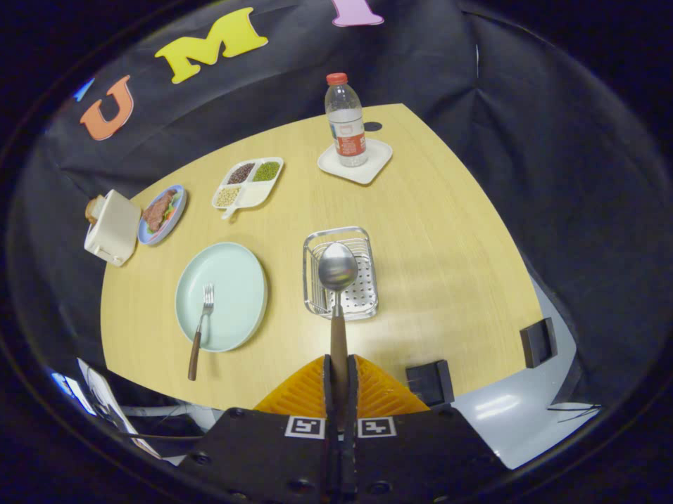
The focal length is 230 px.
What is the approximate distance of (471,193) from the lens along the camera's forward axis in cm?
34.7

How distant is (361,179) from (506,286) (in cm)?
32.6

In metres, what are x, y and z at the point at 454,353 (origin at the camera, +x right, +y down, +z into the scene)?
(0.152, 0.153, 0.238)

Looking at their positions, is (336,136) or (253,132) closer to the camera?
(336,136)

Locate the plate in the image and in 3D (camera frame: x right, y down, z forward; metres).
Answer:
[237, 280], at (-0.167, 0.054, 0.354)

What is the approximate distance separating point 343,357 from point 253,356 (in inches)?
9.37

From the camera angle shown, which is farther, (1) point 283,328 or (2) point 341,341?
(1) point 283,328

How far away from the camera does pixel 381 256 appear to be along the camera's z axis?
329 millimetres

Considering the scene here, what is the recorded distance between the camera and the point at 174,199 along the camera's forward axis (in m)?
0.509

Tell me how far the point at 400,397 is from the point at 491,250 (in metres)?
0.309

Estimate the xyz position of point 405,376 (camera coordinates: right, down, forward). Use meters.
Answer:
(0.086, 0.183, 0.239)

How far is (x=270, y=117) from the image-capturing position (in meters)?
0.667

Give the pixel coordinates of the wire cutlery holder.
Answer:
(313, 280)

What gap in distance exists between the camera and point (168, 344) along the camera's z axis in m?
0.327

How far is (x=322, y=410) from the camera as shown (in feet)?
0.240

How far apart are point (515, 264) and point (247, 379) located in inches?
18.28

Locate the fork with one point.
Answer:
(200, 330)

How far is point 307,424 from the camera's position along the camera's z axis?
5.7 cm

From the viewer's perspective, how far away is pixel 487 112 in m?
0.555

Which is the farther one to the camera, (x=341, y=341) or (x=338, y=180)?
(x=338, y=180)
